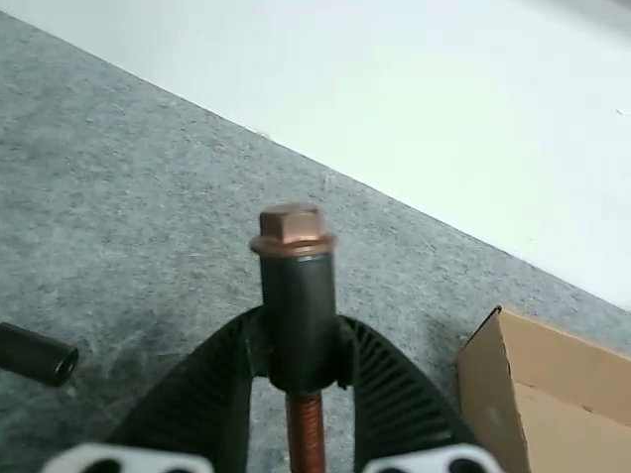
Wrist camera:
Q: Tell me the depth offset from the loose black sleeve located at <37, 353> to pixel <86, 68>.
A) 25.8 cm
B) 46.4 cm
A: A
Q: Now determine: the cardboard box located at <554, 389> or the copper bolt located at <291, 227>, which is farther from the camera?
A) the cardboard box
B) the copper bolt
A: A
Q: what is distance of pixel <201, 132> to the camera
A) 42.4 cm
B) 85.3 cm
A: A
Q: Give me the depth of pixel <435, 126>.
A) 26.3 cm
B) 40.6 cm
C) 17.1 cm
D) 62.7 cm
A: B
